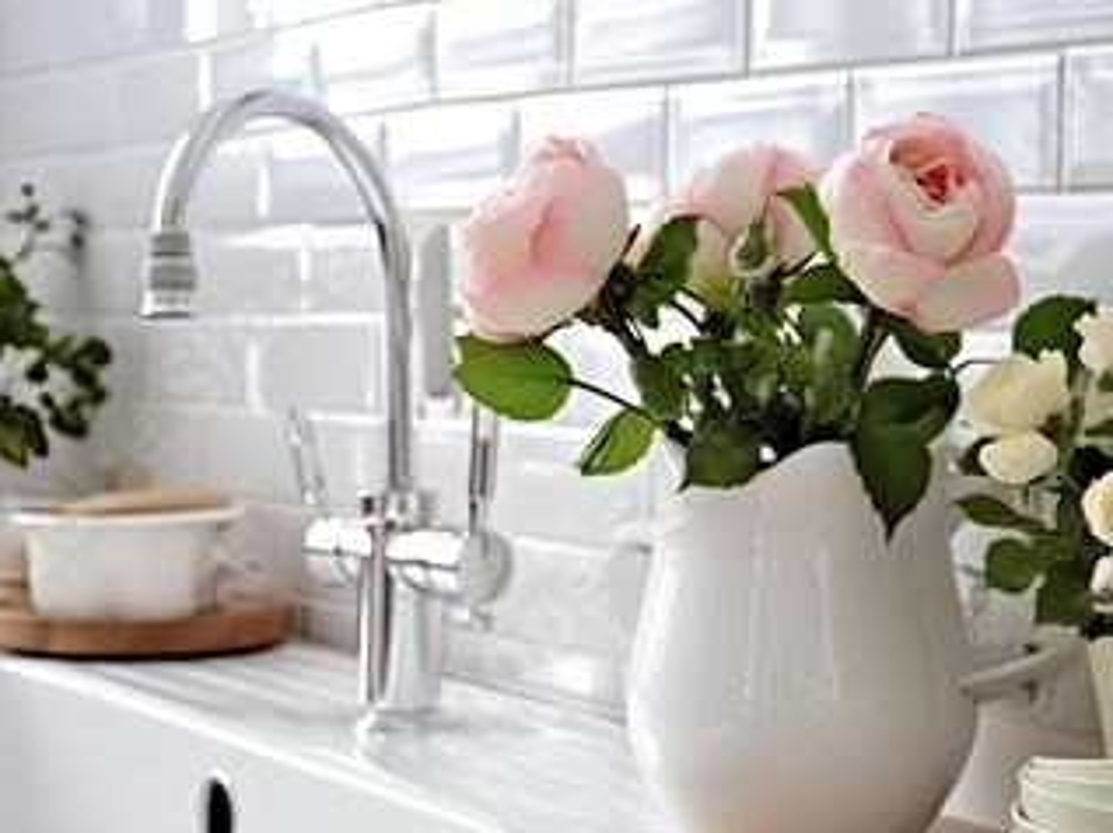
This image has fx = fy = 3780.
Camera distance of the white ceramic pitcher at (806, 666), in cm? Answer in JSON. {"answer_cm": 178.0}
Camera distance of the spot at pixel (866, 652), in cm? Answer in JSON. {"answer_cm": 178.2}
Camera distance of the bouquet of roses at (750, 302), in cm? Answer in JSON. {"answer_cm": 178.6}
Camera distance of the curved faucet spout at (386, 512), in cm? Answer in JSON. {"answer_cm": 214.5}
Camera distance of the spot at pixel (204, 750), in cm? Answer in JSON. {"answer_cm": 214.9}
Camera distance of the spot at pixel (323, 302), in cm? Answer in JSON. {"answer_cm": 251.0}
